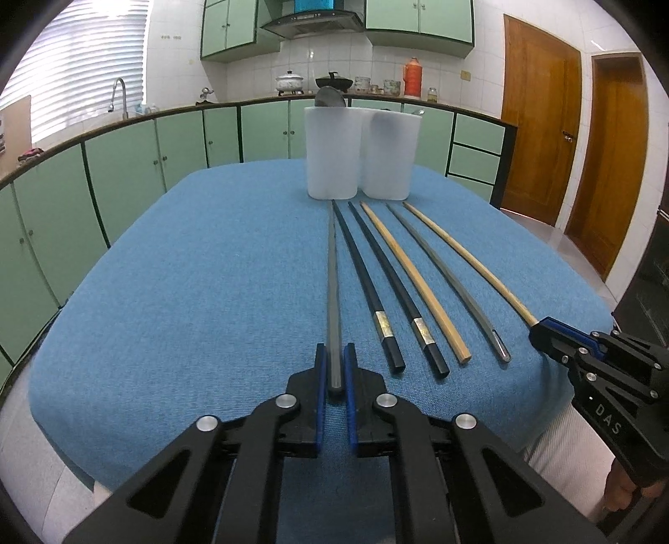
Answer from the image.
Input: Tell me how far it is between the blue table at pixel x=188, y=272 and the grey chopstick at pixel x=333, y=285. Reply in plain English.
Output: About 4.6 in apart.
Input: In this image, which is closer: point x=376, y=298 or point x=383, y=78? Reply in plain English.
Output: It's point x=376, y=298.
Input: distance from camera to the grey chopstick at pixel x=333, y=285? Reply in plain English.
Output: Estimated at 6.9 in.
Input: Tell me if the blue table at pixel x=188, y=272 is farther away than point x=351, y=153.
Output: No.
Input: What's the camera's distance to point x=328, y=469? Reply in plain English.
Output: 3.4 in or so.
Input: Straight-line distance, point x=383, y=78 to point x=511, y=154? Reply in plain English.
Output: Around 47.9 in, point to point.
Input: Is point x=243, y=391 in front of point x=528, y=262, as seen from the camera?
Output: Yes.
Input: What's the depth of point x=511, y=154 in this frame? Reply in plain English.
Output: Maybe 50.6 in.
